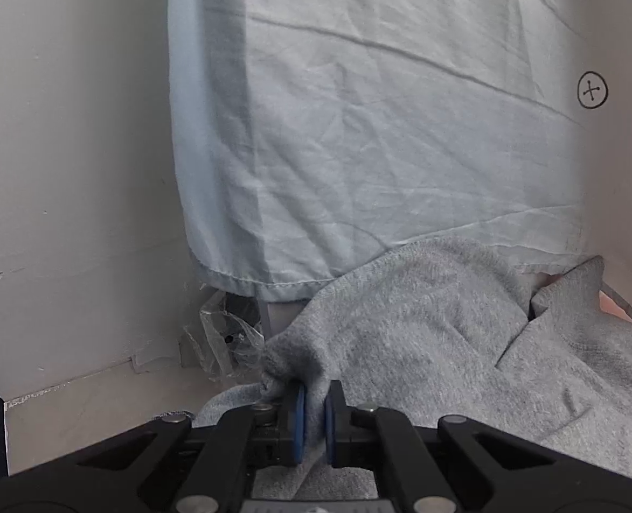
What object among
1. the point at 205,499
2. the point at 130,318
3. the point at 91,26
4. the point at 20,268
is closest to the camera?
the point at 205,499

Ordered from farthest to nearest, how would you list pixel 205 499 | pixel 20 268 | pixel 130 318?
pixel 130 318
pixel 20 268
pixel 205 499

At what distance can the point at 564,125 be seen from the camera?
0.785ft

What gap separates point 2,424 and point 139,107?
9.39 inches

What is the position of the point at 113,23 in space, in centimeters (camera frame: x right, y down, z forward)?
(-10.7, -12.8, 17.0)

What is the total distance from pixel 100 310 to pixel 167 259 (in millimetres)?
59

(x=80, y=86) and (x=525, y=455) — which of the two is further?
(x=80, y=86)

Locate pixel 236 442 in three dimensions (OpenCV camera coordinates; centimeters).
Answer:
(-1.7, 4.0, 8.0)

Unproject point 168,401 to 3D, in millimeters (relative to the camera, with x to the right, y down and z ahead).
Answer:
(-97, 93, 238)

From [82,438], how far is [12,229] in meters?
0.140

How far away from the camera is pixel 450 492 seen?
5.9 cm

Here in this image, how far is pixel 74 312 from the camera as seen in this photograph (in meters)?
0.231

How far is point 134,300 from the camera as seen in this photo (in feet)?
0.807

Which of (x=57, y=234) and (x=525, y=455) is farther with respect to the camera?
(x=57, y=234)

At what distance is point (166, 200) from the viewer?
233 mm

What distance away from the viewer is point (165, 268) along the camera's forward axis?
0.247 metres

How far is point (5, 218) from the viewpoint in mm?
187

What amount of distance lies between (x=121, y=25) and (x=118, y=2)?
0.53 inches

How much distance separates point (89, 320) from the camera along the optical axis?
23.7 centimetres

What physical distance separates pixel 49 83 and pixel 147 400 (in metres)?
0.205

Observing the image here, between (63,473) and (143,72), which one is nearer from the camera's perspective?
(63,473)

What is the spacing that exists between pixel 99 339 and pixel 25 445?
9.5 cm

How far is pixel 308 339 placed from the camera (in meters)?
0.135
